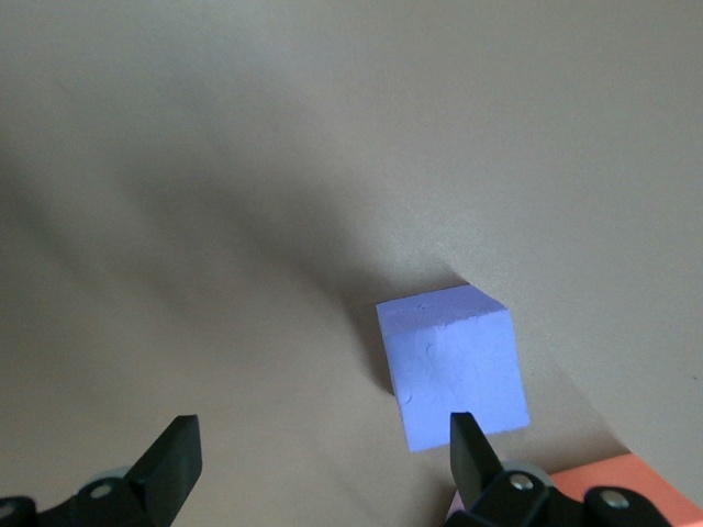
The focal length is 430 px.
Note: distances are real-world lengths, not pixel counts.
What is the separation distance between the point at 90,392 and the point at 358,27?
0.877 feet

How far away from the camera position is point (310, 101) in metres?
0.241

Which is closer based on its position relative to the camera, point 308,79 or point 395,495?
point 308,79

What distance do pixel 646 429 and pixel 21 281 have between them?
39.1cm

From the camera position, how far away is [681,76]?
0.795 ft

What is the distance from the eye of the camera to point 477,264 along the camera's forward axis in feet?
0.827

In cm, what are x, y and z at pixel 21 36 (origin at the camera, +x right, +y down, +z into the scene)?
(-18.5, -12.7, 23.5)

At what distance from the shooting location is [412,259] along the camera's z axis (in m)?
0.251

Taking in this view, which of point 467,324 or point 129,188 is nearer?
point 467,324

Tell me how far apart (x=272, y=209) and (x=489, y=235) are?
12.8cm

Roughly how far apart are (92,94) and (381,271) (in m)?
0.193

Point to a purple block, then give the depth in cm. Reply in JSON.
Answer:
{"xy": [457, 369], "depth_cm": 19.7}

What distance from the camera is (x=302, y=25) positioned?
0.778ft

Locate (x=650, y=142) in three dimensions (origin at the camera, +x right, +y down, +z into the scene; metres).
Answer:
(0.173, -0.072, 0.246)

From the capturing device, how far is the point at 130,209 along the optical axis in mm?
246

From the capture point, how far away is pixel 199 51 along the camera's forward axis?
23.7 centimetres

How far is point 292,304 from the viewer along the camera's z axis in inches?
9.95
